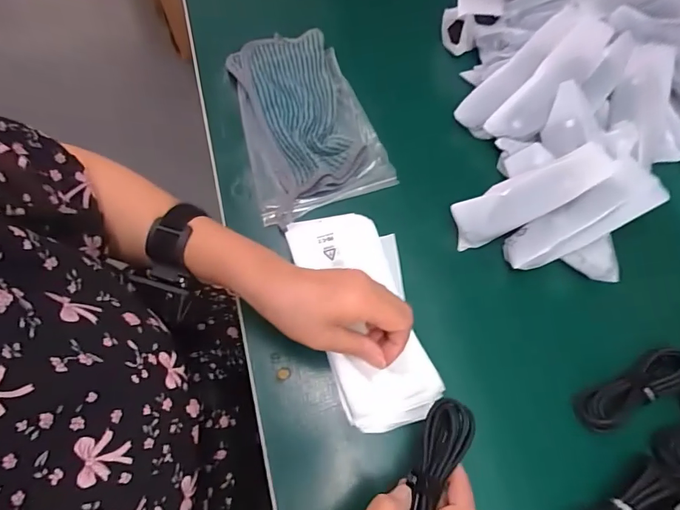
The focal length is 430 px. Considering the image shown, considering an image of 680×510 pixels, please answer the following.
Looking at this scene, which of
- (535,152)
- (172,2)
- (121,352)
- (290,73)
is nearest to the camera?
(121,352)

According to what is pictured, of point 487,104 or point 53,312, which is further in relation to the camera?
point 487,104

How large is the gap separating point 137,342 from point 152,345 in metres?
0.01

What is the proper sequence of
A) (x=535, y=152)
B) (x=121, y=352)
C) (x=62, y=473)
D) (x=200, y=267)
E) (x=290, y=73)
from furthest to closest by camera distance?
(x=290, y=73)
(x=535, y=152)
(x=200, y=267)
(x=121, y=352)
(x=62, y=473)

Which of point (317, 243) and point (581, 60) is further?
point (581, 60)

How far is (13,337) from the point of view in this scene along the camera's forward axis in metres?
0.20

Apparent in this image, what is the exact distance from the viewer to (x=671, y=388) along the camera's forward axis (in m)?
0.37

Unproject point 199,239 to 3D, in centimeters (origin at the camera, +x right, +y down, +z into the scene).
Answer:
(-11.4, -1.3, 35.0)

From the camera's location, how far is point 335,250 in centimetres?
40.3

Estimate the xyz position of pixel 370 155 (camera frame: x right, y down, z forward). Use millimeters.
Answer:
(33, -108, 467)

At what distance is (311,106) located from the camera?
1.604 feet

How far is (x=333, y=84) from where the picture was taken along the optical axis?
0.51 m

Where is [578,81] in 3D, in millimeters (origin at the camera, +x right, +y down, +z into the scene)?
(248, -180, 449)

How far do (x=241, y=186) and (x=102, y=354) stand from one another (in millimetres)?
259

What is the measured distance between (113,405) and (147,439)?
27mm

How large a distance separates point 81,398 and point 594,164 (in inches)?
17.39

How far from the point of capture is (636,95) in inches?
17.90

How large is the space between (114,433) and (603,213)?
42.5cm

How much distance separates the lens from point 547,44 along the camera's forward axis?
1.510ft

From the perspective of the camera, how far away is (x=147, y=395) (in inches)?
9.97

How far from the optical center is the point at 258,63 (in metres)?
0.51

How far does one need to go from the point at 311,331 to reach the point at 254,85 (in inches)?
12.61

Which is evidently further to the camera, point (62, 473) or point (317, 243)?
point (317, 243)
